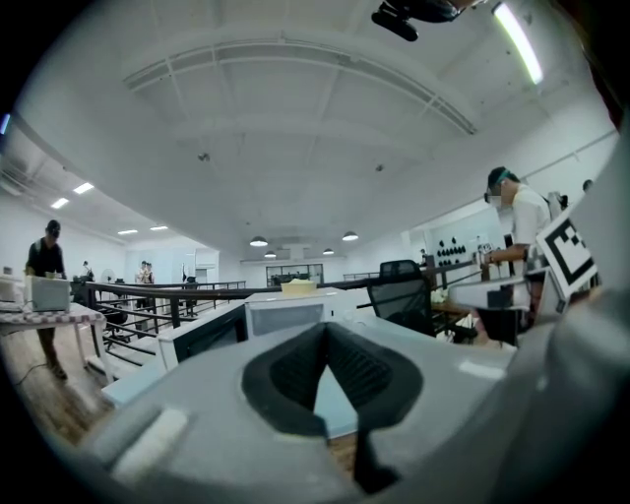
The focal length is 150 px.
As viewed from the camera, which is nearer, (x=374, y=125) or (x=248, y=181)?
(x=374, y=125)

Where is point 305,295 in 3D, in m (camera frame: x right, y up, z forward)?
(-0.061, -0.194, 0.607)

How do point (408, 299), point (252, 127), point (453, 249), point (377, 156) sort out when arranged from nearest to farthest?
point (408, 299), point (252, 127), point (377, 156), point (453, 249)

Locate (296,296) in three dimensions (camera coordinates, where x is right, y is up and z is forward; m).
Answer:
(-0.096, -0.195, 0.595)

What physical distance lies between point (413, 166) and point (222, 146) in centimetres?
441.6

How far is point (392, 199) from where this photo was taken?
401.7cm

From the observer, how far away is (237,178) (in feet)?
10.647

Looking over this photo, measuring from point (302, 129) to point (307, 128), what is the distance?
93 mm

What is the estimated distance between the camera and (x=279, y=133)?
2.302 m

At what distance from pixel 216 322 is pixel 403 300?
1205mm

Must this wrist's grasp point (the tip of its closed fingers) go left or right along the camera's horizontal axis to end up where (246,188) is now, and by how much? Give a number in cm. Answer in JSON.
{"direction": "left", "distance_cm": 200.9}

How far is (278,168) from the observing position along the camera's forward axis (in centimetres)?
319.1

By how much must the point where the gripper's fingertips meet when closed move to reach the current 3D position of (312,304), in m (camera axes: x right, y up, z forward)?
(-0.039, -0.171, 0.475)

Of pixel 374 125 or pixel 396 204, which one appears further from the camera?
pixel 396 204

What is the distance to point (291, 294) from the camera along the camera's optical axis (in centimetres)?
65.3

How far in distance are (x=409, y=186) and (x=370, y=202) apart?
5.209 ft

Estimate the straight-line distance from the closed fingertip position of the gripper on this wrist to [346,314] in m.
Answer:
0.510

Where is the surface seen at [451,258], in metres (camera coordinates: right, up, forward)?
(4.646, -0.312, 4.274)

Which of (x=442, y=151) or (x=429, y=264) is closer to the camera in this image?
(x=442, y=151)

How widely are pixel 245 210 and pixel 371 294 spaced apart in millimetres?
4776

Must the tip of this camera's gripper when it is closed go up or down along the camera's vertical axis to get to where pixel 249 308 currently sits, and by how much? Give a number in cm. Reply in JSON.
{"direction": "down", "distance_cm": 17.0}

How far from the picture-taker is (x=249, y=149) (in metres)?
2.517

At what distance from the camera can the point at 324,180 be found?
12.335ft

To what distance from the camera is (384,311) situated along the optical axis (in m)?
1.050

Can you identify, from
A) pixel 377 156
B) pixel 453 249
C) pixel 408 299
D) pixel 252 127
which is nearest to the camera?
pixel 408 299

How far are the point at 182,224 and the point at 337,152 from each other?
3887mm

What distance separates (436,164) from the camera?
2604 mm
